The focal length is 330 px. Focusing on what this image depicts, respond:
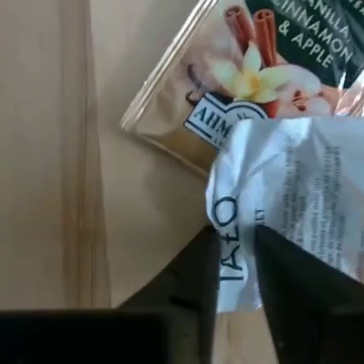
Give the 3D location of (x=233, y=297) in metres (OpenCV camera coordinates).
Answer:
(0.016, 0.034, 0.096)

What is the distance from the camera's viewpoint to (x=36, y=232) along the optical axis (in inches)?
3.92

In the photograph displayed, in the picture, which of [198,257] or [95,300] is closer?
[198,257]

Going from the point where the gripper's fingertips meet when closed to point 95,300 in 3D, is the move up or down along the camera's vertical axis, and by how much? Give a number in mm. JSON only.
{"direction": "down", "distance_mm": 18}

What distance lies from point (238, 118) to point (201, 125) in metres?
0.01

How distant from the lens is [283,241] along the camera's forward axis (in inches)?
3.48

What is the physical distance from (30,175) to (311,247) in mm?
85

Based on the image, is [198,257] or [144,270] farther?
[144,270]

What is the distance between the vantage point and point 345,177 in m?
0.09

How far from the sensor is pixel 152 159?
9.9 centimetres

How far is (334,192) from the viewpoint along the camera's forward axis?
9.4 cm

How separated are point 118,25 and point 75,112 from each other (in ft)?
0.09

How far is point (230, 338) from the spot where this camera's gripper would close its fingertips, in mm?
34

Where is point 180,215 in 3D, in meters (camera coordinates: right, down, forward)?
(0.000, 0.011, 0.103)

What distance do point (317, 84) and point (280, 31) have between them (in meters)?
0.02

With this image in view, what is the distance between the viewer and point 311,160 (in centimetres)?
9.3

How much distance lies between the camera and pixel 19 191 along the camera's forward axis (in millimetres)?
98

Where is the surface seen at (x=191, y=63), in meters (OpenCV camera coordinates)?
(0.003, -0.034, 0.095)

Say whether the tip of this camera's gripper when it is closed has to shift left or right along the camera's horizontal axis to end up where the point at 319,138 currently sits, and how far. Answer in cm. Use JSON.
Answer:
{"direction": "right", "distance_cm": 2.1}

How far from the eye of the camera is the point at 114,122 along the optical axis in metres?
0.10

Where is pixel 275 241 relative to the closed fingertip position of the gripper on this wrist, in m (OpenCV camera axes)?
(0.007, -0.002, -0.019)

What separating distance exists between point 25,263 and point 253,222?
2.68 inches

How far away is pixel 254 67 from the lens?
0.09m
